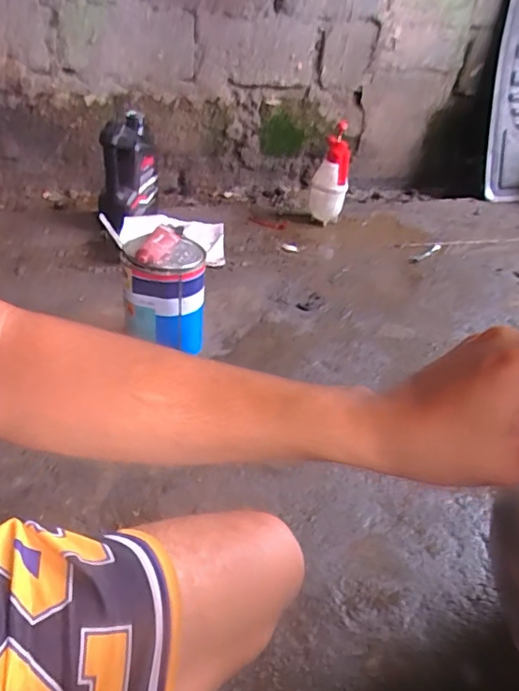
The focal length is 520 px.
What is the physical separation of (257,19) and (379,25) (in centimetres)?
37.7

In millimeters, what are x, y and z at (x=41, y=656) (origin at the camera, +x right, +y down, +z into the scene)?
(-156, 222, 346)

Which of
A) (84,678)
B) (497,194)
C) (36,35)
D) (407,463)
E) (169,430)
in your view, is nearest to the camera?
(407,463)

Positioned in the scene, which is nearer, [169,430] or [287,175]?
[169,430]

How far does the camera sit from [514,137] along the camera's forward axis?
194.0cm

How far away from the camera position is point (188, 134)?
1897mm

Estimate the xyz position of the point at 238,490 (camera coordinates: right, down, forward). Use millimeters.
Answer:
(-36, 247, 858)

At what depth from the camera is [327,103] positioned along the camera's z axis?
1.900 m

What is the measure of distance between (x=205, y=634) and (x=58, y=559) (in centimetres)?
14.1

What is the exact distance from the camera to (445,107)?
6.384ft

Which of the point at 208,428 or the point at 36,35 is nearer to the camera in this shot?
the point at 208,428

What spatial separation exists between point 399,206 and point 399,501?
1348 millimetres

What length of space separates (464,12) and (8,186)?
148.8 cm

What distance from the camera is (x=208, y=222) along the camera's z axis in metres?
1.635

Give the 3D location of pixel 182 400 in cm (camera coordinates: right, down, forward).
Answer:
(-4.4, 3.3, 29.5)

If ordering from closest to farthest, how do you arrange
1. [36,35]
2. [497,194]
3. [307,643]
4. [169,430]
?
[169,430] < [307,643] < [36,35] < [497,194]

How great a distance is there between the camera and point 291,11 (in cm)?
180.4

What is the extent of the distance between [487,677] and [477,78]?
6.076 ft

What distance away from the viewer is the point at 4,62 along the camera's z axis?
1.581 meters

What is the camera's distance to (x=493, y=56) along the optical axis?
179.5cm

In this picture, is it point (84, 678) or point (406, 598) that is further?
point (406, 598)

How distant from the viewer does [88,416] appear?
0.298 metres

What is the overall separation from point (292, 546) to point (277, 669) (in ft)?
0.654
